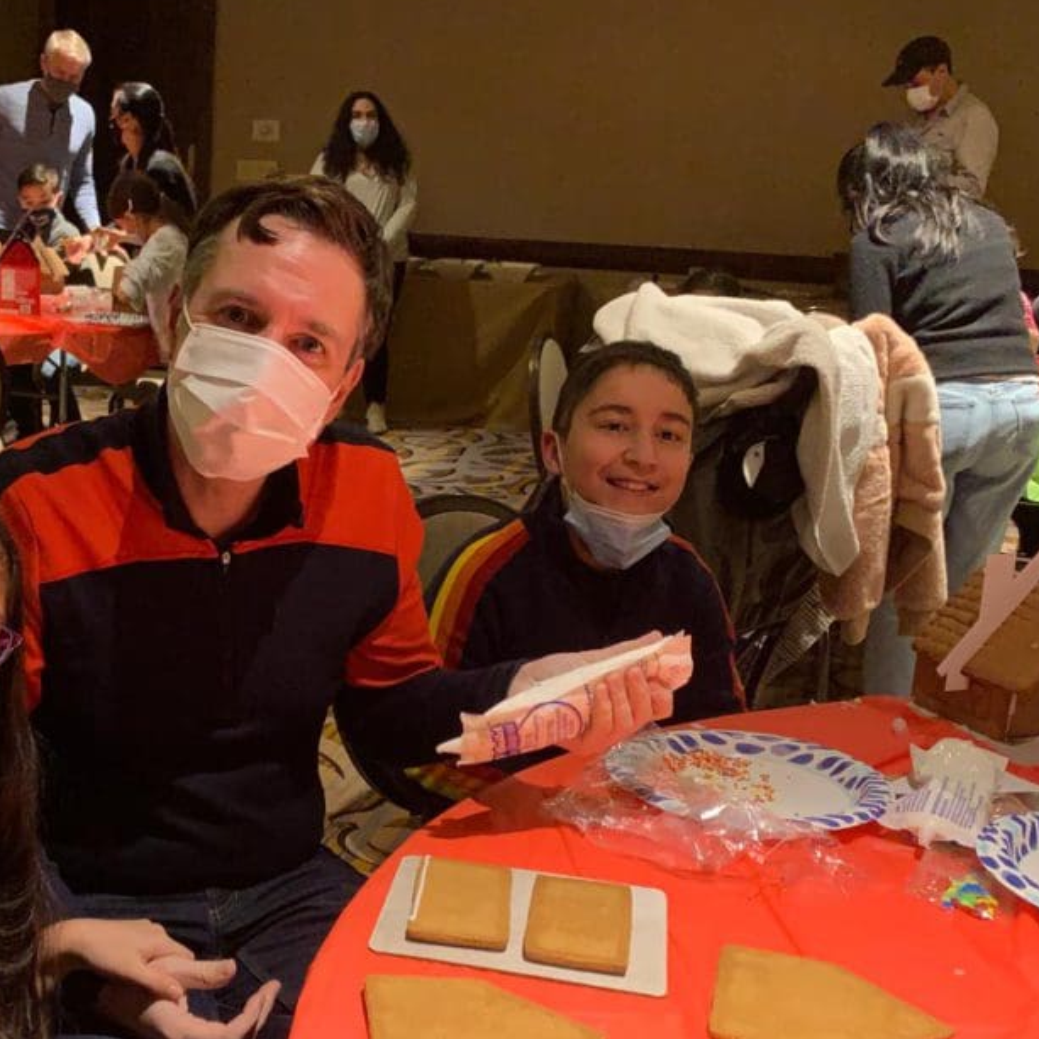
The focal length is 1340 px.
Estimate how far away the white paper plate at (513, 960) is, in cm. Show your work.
Edges: (382, 903), (667, 947)
Real size ≈ 25.5 cm
Size in pixels = √((667 - 382)² + (947 - 903)²) = 288 px
Distance = focal length × real size / size in pixels = 1340 × 25.5 / 288 = 118.6 cm
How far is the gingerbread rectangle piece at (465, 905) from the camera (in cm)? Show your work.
Edges: (414, 899), (510, 911)
Real size ≈ 8.8 cm
Size in pixels = √((510 - 414)² + (911 - 899)²) = 97 px
Distance = focal length × real size / size in pixels = 1340 × 8.8 / 97 = 121.6 cm
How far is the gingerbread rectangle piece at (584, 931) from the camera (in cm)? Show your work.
Edges: (526, 917), (632, 933)
Real size ≈ 9.5 cm
Size in pixels = √((632 - 526)² + (933 - 917)²) = 107 px
Distance = focal length × real size / size in pixels = 1340 × 9.5 / 107 = 119.0 cm
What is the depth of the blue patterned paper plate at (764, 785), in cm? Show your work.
Edges: (604, 762), (889, 793)
Real size ≈ 33.0 cm
Size in pixels = √((889 - 604)² + (793 - 762)²) = 287 px
Distance = focal length × real size / size in pixels = 1340 × 33.0 / 287 = 154.1 cm
